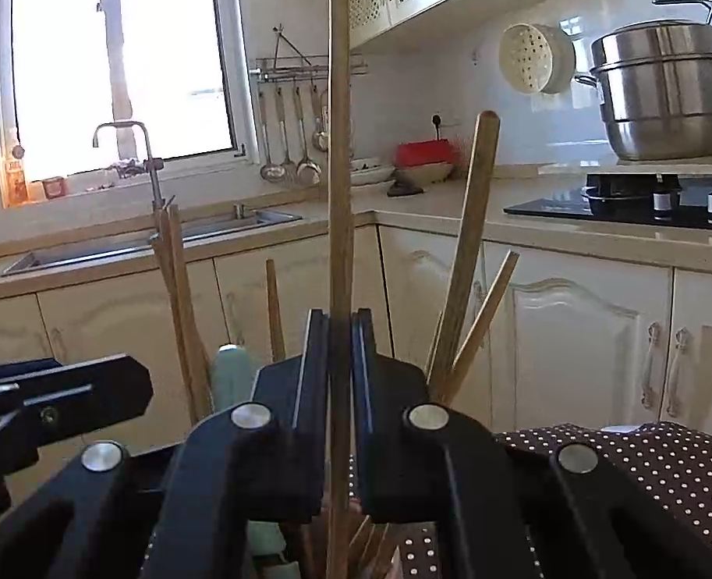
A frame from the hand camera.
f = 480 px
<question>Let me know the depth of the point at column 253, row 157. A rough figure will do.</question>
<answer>1646 mm</answer>
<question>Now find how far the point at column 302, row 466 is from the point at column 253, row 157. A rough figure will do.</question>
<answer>1686 mm</answer>
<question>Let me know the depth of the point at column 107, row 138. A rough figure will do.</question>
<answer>1423 mm</answer>
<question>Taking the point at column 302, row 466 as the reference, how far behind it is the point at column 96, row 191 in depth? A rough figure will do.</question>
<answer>1330 mm</answer>
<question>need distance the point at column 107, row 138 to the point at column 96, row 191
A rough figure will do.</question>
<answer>192 mm</answer>
